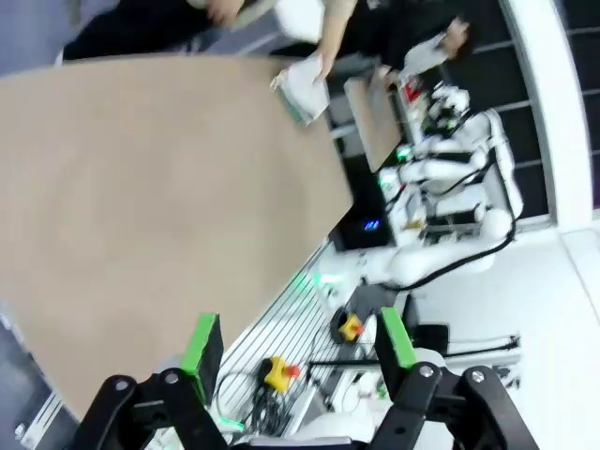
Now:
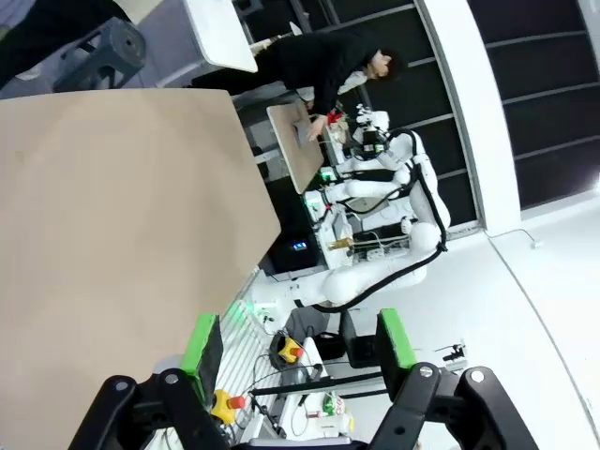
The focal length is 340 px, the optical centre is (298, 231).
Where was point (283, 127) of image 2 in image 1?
[360, 103]
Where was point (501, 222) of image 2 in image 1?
[572, 219]
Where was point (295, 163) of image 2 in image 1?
[371, 140]
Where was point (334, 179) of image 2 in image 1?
[410, 159]
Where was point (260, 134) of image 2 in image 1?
[338, 109]
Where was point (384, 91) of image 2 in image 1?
[466, 73]
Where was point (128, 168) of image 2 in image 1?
[203, 134]
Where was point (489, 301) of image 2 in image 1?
[553, 299]
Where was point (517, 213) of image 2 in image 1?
[589, 211]
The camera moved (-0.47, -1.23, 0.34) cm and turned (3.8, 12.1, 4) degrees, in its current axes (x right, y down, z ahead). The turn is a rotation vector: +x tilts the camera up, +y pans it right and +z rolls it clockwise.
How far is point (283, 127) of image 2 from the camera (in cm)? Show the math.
In image 1: (360, 103)
Lens distortion: too large to triangulate
Depth by eye ≈ 213.7 cm
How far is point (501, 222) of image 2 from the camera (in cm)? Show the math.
In image 1: (572, 219)
Lens distortion: too large to triangulate
Depth by eye ≈ 458.5 cm
